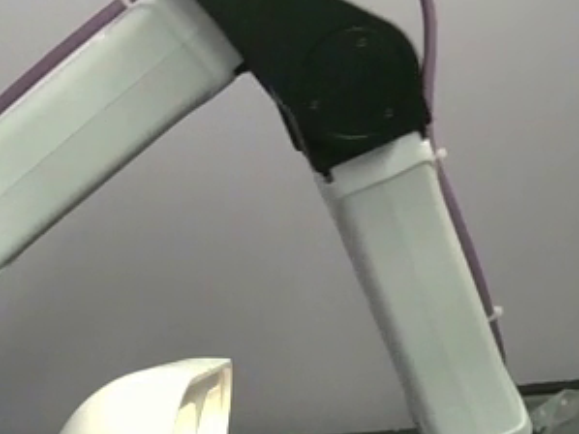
Which has the larger depth value, the spot at pixel (x=355, y=332) or the spot at pixel (x=475, y=326)? the spot at pixel (x=355, y=332)
How much more depth does the spot at pixel (x=504, y=287) have than the spot at pixel (x=438, y=262)? (Unit: metres) 0.375 m
how far is it the spot at pixel (x=504, y=287) to the spot at pixel (x=438, y=262)
(Unit: metres) 0.399 m
I'm trying to tell which is farther from the camera, the spot at pixel (x=43, y=421) or the spot at pixel (x=175, y=12). the spot at pixel (x=43, y=421)
What is the distance between the camera and the spot at pixel (x=322, y=12)? (Unit: metres) 0.361 m
The spot at pixel (x=475, y=326) to the spot at pixel (x=322, y=12), how far? (Unit: metres) 0.177 m
How far do you reckon the spot at pixel (x=355, y=332) is from the spot at pixel (x=175, y=12)? (Unit: metres) 0.497 m
